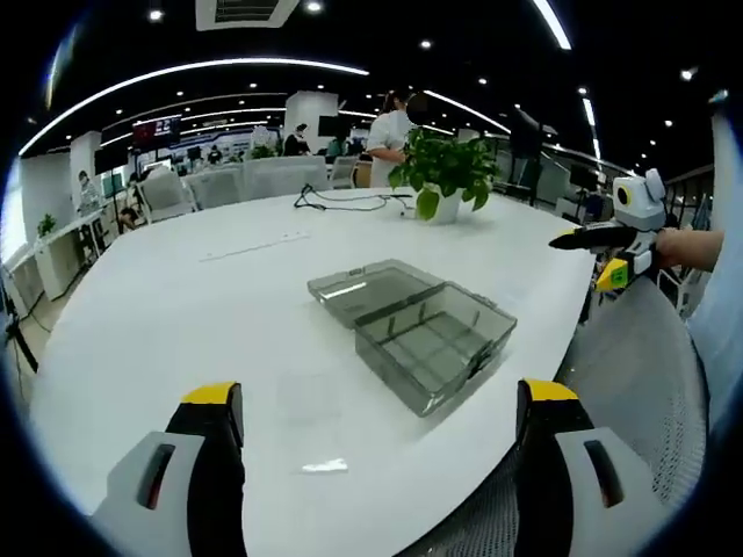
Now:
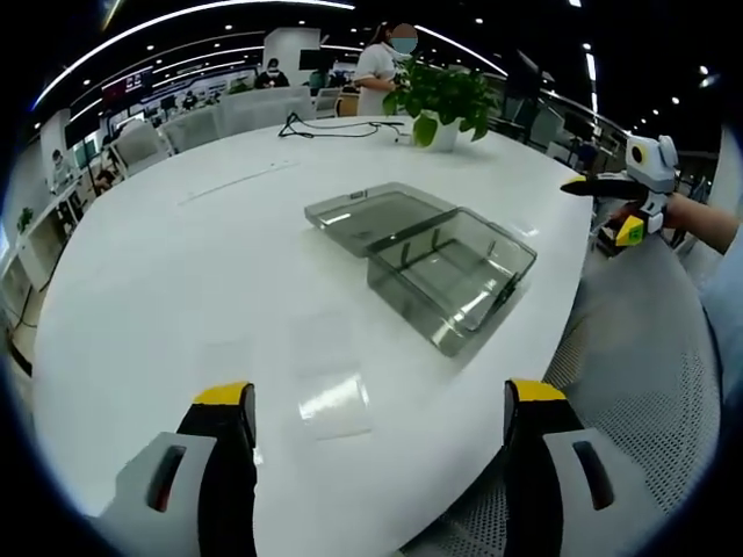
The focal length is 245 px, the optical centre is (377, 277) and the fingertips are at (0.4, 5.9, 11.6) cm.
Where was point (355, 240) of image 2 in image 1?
[348, 314]
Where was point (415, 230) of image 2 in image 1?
[401, 305]
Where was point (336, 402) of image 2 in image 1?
[317, 450]
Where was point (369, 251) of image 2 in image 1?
[357, 324]
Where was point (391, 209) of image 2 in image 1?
[385, 284]
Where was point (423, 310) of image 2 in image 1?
[399, 378]
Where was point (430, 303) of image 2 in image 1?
[404, 373]
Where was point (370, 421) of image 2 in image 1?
[347, 470]
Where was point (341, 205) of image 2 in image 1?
[340, 281]
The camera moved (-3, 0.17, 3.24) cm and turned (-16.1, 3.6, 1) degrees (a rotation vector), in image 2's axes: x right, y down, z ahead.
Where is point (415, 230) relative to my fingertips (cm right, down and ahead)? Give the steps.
Same point in image 1: (401, 305)
Lens distortion: small
Without the rotation = (401, 305) rotated by (16.1, -3.6, -1) degrees = (385, 235)
Shift in x = 385 - 415 = -30 px
Pixels from centre = 385 - 377 = 8 px
Depth = (focal length · move right - pixels from centre · move ahead) / shift = (245 · (-3) - 8 · 3.24) / (-30) = (-735 - 25.92) / (-30) = -760.92 / (-30) = 25.4 cm
Right of the camera = (x - centre x) · depth / focal length = (415 - 377) · 25.4 / 245 = 3.9 cm
Down from the camera = (y - centre y) · depth / focal length = (230 - 277) · 25.4 / 245 = -4.9 cm
From the fingertips = (right, down, depth) - fingertips = (3.9, -4.9, 25.4) - (0.4, 5.9, 11.6) = (3.5, -10.8, 13.8) cm
Would closing now pinch that exact spot? no
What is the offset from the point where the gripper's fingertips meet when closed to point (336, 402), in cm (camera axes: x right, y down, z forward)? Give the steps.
Same point in image 1: (317, 450)
Lens distortion: too large to triangulate
Depth ≈ 15.7 cm
Right of the camera ≈ -2.9 cm
Down from the camera ≈ 8.9 cm
From the fingertips = (right, down, depth) - fingertips = (-2.9, 8.9, 15.7) - (0.4, 5.9, 11.6) = (-3.3, 3.0, 4.1) cm
Would closing now pinch that exact spot? no
